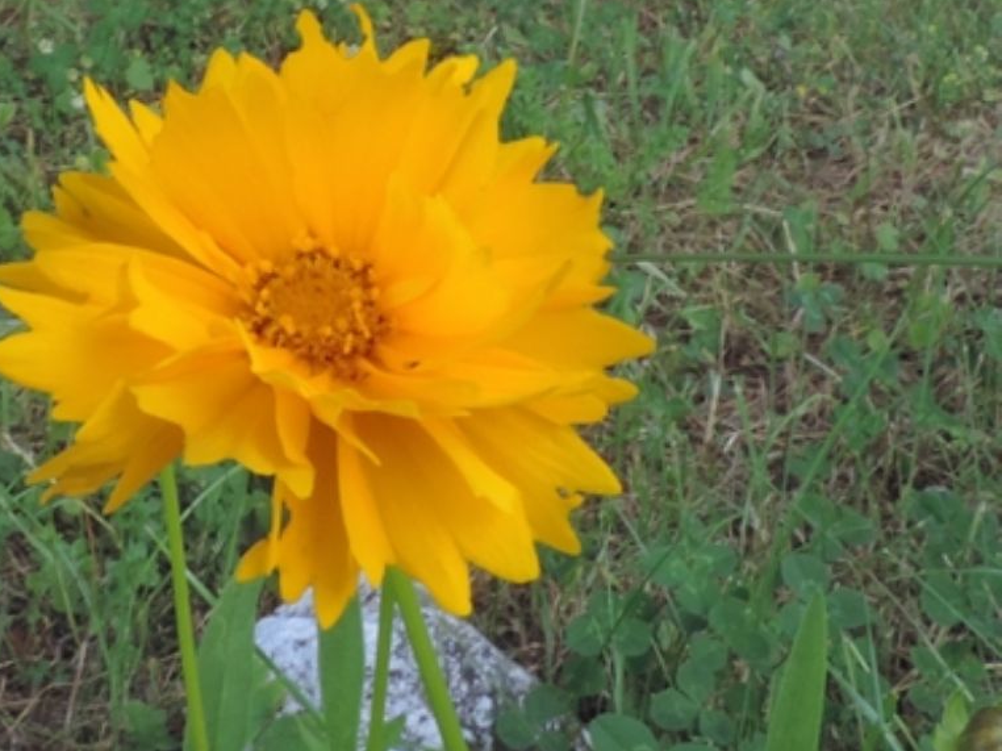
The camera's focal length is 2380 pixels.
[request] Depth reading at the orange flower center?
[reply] 212 mm.
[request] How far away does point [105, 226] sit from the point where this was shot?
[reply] 216 mm.
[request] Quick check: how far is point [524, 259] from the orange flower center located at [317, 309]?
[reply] 20 mm.
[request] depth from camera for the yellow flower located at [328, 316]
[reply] 212 mm.
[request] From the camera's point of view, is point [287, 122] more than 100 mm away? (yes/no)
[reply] Yes.
